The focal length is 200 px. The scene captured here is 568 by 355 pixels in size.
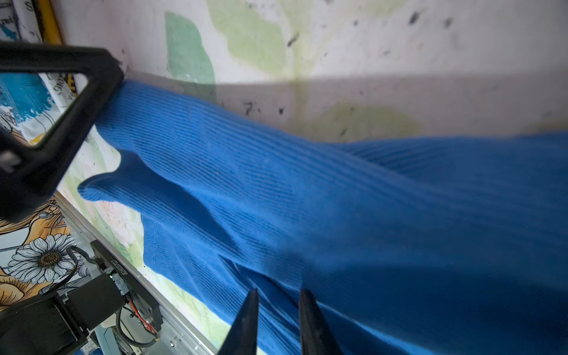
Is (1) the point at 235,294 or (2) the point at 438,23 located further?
(1) the point at 235,294

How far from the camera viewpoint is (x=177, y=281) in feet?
0.58

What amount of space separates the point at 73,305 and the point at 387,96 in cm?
41.5

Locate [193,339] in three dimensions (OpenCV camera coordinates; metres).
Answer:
(-0.112, 0.186, 0.259)

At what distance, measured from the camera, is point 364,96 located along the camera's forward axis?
0.211 ft

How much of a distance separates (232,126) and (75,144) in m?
0.08

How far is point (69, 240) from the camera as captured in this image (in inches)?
20.45

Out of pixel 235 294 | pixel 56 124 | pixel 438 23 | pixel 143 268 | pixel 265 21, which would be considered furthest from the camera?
pixel 143 268

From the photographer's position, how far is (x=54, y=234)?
0.49 meters

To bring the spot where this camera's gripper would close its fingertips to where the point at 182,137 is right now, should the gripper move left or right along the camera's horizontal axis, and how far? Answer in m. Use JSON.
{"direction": "left", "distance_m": 0.045}

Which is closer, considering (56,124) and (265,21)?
(265,21)

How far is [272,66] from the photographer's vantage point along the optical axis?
0.08 metres

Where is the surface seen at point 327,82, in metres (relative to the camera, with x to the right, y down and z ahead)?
(0.016, -0.034, 0.069)

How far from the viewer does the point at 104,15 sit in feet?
0.40

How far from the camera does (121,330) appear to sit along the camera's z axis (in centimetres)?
38.1

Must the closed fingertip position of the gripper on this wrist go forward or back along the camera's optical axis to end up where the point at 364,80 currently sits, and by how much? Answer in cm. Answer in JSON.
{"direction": "back", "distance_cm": 3.2}

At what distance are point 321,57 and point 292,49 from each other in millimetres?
12

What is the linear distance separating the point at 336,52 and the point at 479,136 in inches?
1.82

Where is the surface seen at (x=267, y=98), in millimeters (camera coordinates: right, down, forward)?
(-5, -34, 83)

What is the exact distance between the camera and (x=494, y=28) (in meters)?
0.05

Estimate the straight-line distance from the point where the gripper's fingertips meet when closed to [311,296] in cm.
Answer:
2.0

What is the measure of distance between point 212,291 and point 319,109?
0.14m

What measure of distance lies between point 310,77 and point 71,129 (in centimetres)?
11.7

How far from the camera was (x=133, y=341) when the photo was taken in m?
0.38

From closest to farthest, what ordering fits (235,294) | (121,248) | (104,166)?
(235,294), (104,166), (121,248)

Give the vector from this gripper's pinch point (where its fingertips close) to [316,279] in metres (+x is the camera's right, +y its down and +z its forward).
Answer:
(0.017, -0.012, -0.006)

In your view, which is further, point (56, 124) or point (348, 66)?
point (56, 124)
